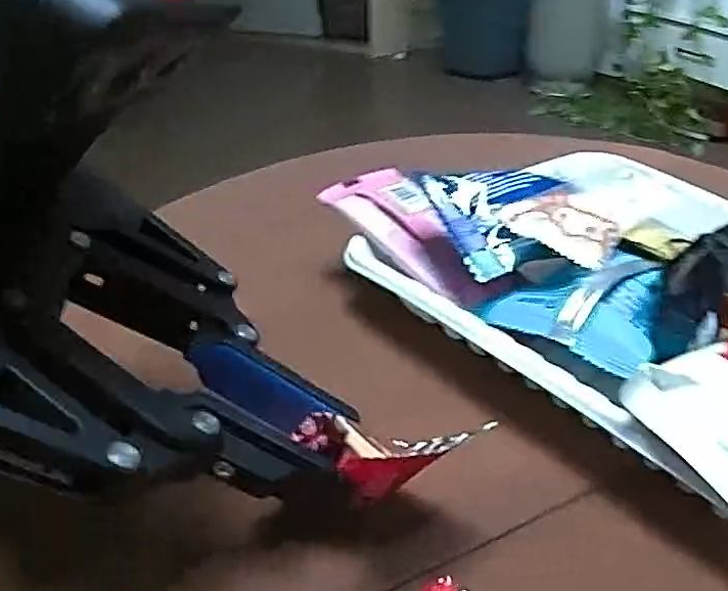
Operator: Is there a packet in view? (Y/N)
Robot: Y
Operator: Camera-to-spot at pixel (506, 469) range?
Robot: Approximately 203mm
